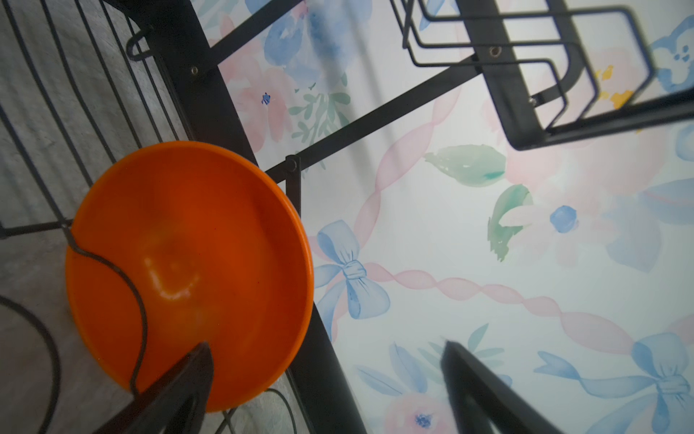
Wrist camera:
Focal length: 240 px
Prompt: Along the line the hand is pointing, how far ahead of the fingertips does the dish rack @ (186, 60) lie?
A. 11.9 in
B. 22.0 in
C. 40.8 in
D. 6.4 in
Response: D

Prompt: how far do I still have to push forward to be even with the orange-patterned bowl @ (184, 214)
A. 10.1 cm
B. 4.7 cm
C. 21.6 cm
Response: B

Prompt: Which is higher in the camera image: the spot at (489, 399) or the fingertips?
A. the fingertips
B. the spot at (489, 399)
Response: A

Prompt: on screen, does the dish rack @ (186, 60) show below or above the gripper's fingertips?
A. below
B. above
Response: B

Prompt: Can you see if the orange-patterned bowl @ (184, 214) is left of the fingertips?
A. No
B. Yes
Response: B

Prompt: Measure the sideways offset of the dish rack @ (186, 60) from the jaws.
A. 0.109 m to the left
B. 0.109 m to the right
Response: A

